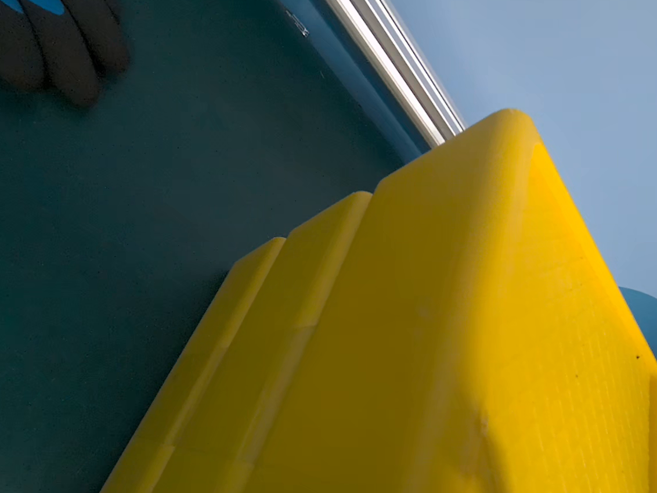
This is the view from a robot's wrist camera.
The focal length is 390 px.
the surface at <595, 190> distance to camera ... 41.5 centimetres
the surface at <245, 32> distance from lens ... 35.4 centimetres
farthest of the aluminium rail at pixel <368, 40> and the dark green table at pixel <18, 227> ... the aluminium rail
